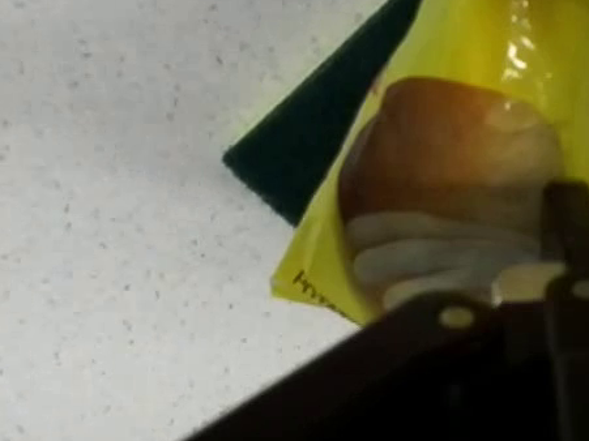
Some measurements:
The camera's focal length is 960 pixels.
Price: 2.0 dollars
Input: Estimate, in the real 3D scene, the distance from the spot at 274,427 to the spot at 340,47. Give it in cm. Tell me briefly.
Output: From the spot at 274,427 to the spot at 340,47 it is 19.5 cm.
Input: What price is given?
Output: 2.0 dollars
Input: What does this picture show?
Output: A shiny yellow plastic packet and a dark green scouring pad lie on a pale speckled surface, with a black gripper in front.
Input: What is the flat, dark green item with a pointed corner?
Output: It looks like a scouring pad.
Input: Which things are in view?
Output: yellow plastic packet, green scouring pad, black gripper, speckled surface
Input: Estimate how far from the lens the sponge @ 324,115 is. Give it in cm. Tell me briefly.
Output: Along the camera's viewing axis, the sponge @ 324,115 is 28.7 cm out.
